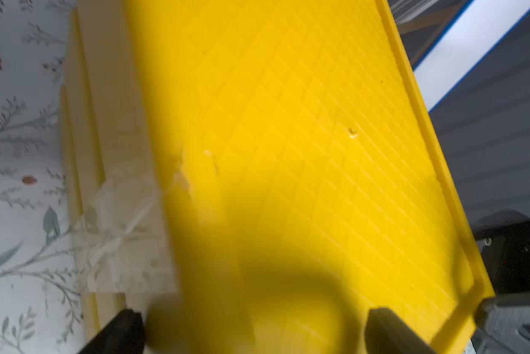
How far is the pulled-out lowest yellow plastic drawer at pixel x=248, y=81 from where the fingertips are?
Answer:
7.6 centimeters.
